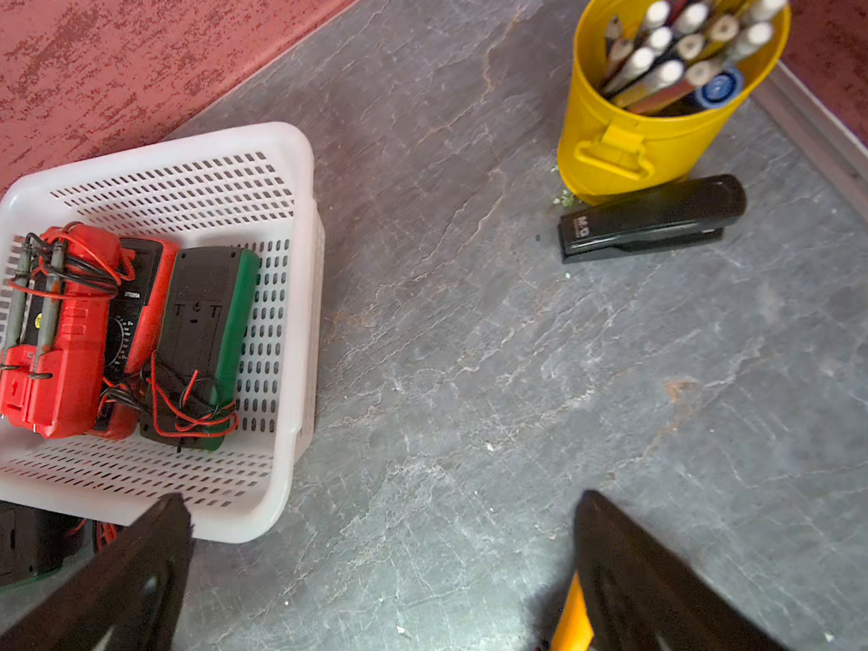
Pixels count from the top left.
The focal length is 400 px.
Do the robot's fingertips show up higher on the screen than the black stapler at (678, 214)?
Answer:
No.
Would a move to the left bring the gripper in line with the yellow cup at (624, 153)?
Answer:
no
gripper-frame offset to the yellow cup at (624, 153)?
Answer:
The gripper should go 14.2 centimeters right, 5.2 centimeters up and 17.7 centimeters forward.
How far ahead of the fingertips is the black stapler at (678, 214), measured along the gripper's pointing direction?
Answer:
Still 18.2 centimeters.
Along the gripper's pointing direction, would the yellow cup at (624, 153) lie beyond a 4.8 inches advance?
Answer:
yes
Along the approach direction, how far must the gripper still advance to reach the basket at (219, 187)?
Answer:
Around 29.2 centimeters forward.
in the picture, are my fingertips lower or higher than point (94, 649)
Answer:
In the picture, the fingertips appear higher than point (94, 649).
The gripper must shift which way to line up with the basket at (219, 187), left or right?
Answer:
I'm going with left.
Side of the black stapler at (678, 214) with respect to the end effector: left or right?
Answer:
Right, I think.
